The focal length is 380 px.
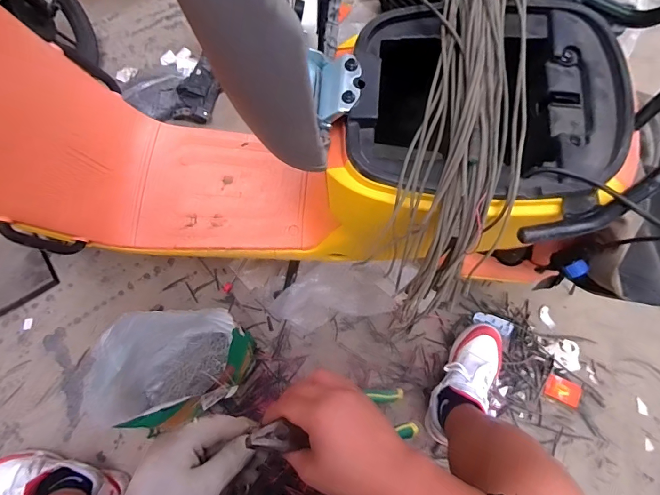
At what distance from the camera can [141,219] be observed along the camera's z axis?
0.749 m

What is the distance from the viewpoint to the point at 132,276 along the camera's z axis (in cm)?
96.3

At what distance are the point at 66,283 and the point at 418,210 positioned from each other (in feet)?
3.121

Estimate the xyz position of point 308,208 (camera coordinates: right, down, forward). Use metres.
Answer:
(-0.042, -0.077, 0.735)

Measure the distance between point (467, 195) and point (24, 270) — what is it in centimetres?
105.7

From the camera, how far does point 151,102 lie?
1140mm

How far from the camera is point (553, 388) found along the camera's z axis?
87.2 centimetres

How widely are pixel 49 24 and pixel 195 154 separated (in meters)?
0.720

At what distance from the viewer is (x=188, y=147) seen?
782mm

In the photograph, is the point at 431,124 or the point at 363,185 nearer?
the point at 431,124

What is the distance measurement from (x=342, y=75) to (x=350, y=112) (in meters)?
0.046

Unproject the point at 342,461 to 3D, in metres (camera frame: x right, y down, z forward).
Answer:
(0.010, 0.177, 0.310)

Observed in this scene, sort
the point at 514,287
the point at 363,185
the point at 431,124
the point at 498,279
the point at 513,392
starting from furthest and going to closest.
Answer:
the point at 514,287 > the point at 513,392 > the point at 498,279 > the point at 363,185 > the point at 431,124

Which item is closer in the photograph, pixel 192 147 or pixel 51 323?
pixel 192 147

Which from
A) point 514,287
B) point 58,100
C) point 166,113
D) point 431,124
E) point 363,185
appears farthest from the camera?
point 166,113

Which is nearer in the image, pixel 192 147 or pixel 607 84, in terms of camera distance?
pixel 607 84

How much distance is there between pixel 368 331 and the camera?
92.6 cm

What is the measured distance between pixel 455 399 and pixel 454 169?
52.1 centimetres

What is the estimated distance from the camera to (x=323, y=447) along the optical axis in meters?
0.315

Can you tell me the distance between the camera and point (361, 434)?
318mm

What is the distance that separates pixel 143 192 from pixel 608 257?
31.52 inches

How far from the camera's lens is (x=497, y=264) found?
2.540 ft

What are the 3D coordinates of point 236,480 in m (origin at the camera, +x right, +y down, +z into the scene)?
(-0.194, 0.480, 0.775)
